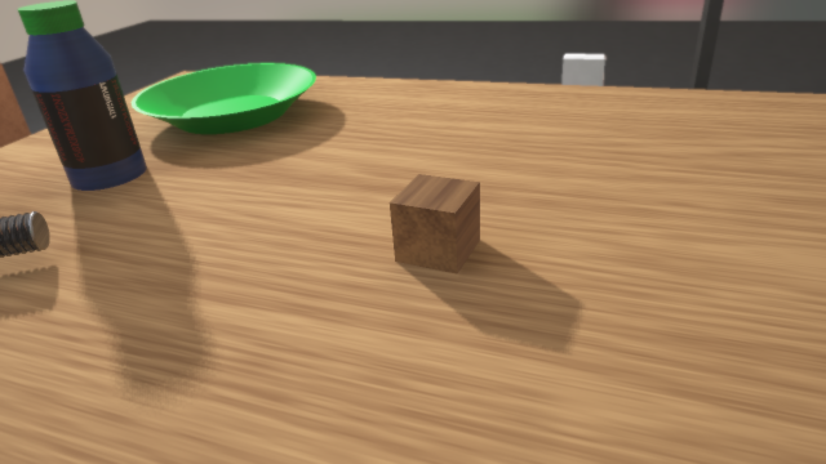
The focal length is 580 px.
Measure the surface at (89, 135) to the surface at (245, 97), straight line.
171 mm
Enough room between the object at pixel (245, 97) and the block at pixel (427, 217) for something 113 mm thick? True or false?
true
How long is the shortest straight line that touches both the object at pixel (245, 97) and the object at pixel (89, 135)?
25 mm
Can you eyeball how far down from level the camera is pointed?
30 degrees
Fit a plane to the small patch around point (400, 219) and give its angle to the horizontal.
90 degrees
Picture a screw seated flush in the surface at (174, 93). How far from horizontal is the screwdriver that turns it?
53 degrees
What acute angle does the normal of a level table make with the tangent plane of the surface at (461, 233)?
0 degrees
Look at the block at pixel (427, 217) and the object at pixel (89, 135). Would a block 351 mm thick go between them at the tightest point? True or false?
false
